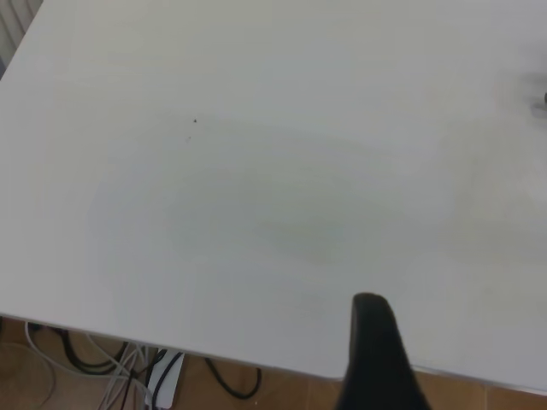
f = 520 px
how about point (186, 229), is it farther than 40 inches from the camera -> No
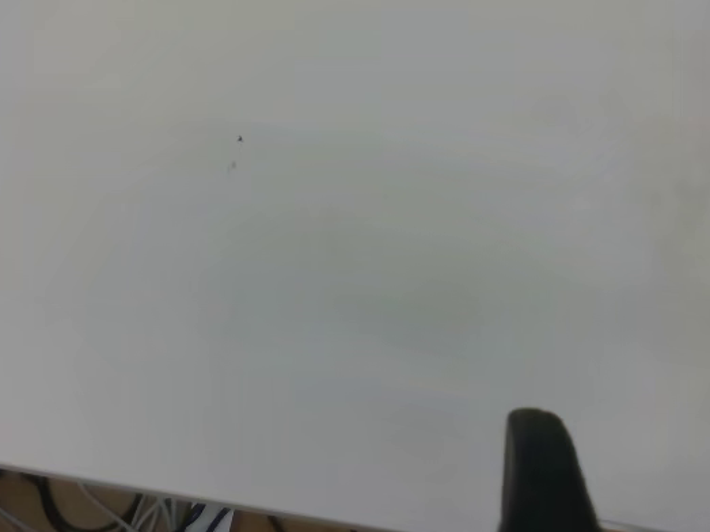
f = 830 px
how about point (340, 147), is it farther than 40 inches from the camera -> No
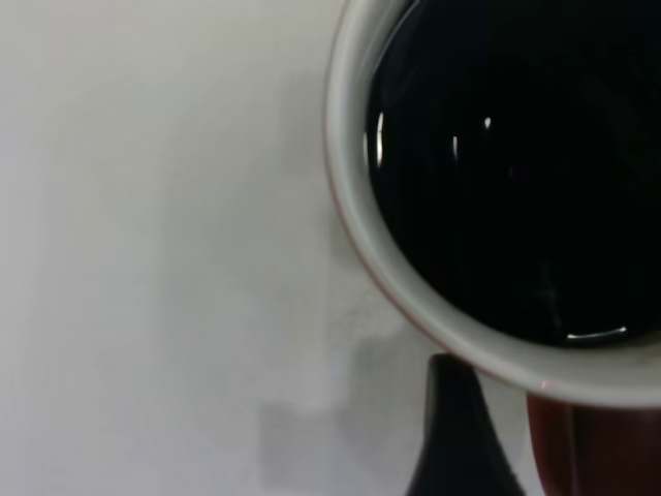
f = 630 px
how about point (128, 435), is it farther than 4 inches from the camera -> Yes
